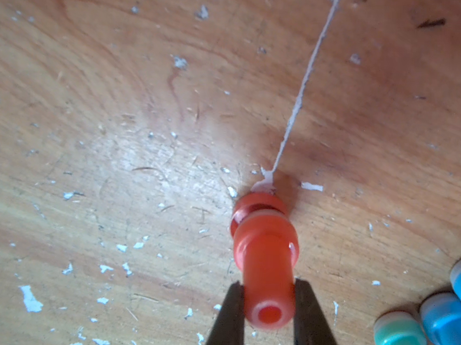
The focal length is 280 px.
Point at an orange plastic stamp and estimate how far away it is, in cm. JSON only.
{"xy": [266, 250], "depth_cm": 9.7}
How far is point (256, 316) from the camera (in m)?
0.084
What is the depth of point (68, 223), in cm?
12.6
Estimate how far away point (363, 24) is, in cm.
9.5
